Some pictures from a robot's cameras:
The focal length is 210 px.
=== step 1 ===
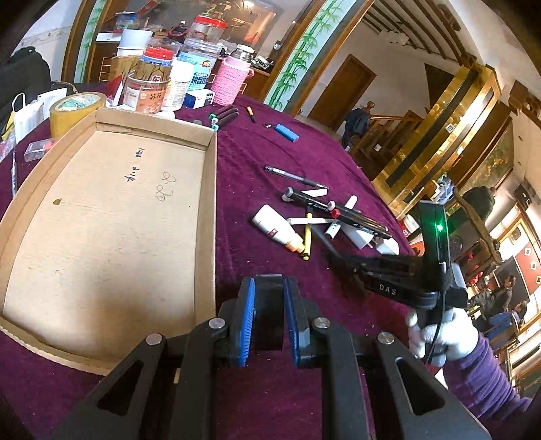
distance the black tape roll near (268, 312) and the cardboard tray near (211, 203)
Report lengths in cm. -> around 12.5 centimeters
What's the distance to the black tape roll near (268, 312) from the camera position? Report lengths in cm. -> around 10.5 centimeters
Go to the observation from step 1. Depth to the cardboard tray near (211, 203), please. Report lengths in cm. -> around 19.3 centimeters
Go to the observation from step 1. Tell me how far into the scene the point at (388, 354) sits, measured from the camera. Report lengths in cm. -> around 5.2 centimeters
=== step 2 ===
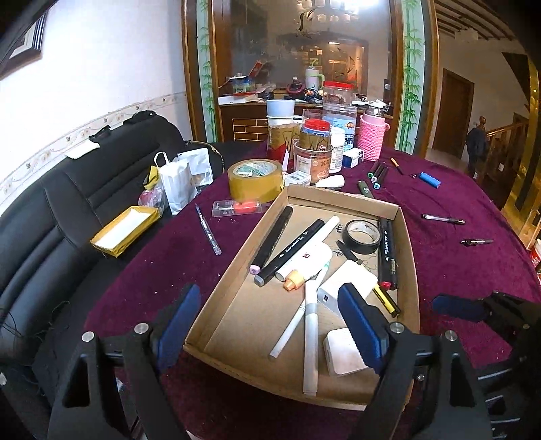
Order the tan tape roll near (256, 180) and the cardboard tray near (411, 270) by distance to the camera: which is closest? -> the cardboard tray
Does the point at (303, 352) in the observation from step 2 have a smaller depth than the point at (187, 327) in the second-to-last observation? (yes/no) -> no
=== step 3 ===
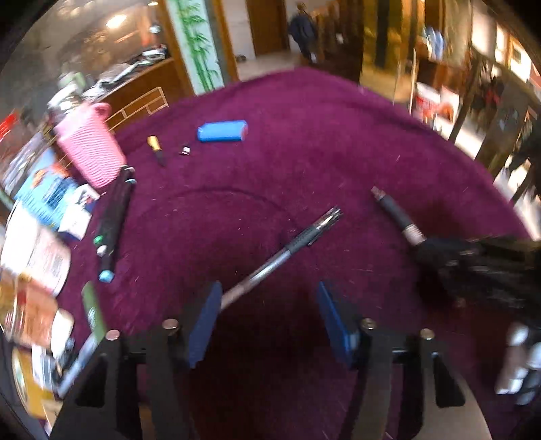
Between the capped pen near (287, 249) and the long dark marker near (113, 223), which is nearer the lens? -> the capped pen
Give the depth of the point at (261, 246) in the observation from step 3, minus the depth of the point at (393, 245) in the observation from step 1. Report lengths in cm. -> -19.0 centimeters
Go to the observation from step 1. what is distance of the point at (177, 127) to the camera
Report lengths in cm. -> around 25.5 centimeters
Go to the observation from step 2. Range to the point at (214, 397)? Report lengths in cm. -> around 14.2 centimeters
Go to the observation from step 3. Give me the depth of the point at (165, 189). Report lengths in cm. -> around 23.8 centimeters
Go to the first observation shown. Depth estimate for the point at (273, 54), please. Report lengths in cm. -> around 101.1 centimeters
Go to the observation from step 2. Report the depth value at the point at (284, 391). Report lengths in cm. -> around 12.5 centimeters
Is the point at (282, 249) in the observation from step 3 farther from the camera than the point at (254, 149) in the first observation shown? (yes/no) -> no
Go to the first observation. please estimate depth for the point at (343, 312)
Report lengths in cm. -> around 23.0 centimeters
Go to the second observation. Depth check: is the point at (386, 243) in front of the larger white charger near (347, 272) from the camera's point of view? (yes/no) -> no
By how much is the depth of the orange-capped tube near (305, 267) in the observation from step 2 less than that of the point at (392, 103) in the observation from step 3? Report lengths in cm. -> 7.1 centimeters
